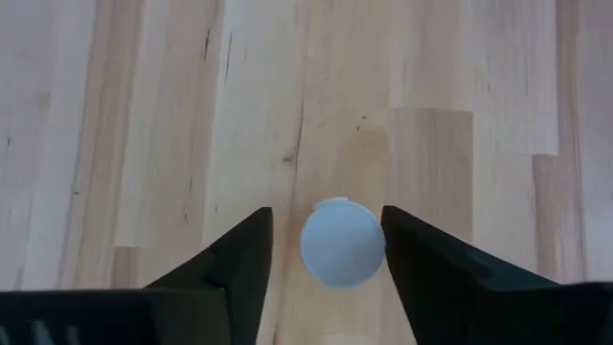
**Tell me if the round white cap at (342,242) would slide into a 6 centimetres opening without touching the sides. (yes/no)**
yes

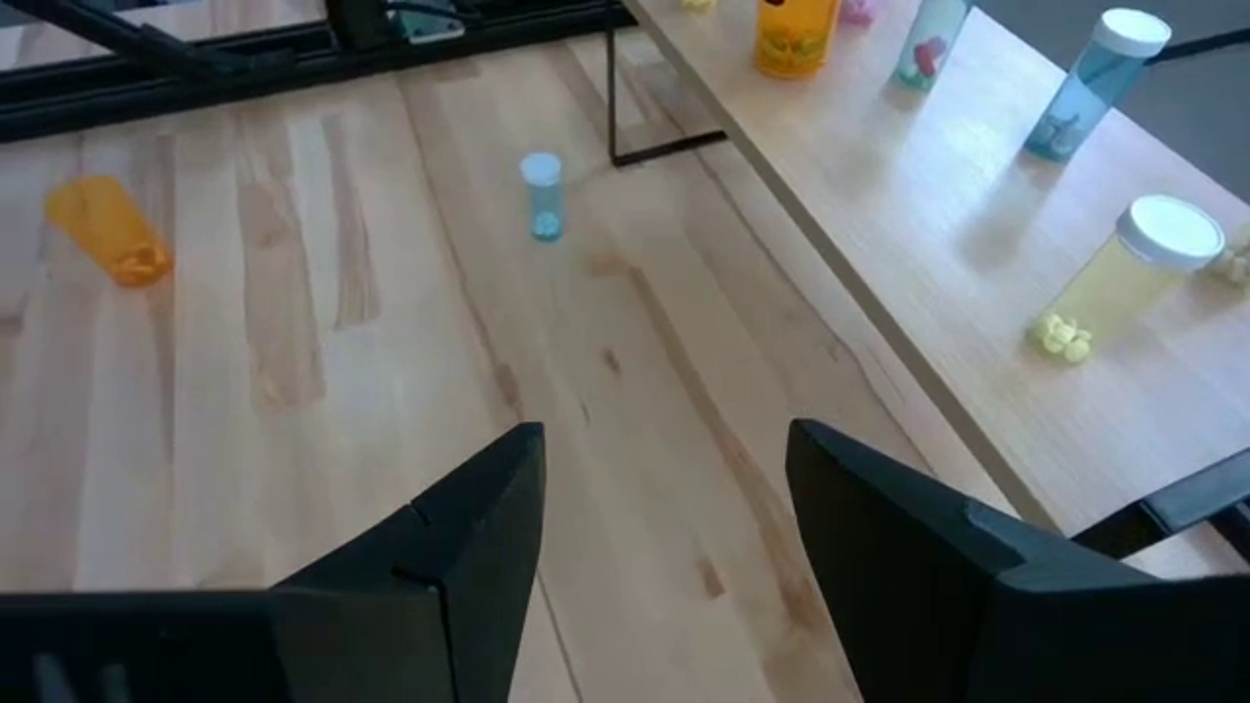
**Tell me if the orange bottle at (108,231) would slide into a 3 centimetres opening without touching the sides. (yes/no)**
no

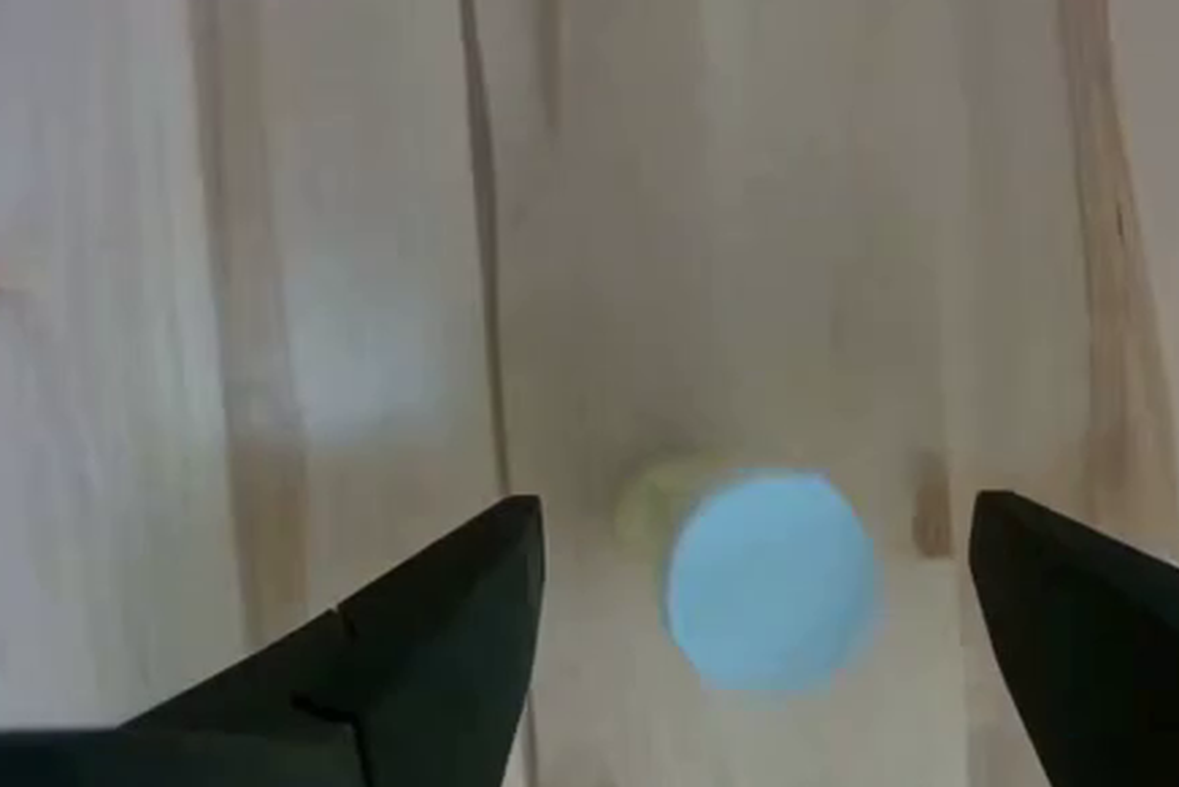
**Tell me if the bluish cap at (769,577) would slide into a 4.4 centimetres opening without touching the sides. (yes/no)**
yes

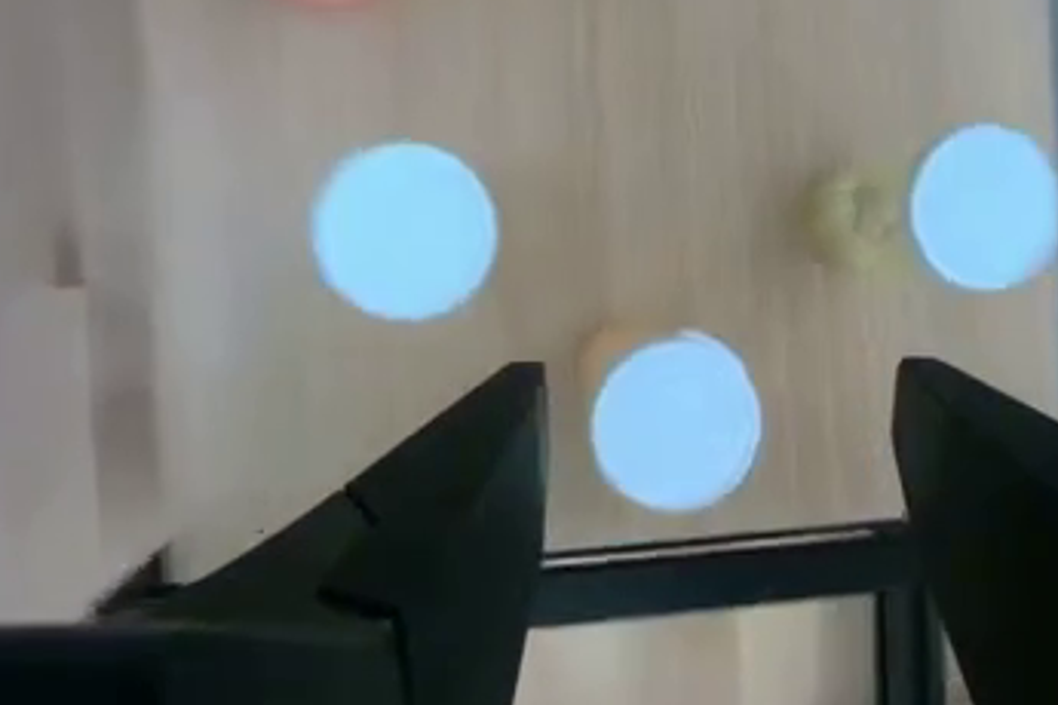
**Tell me if the white-capped bottle at (679,427) would slide into a 4.6 centimetres opening without touching the sides. (yes/no)**
yes

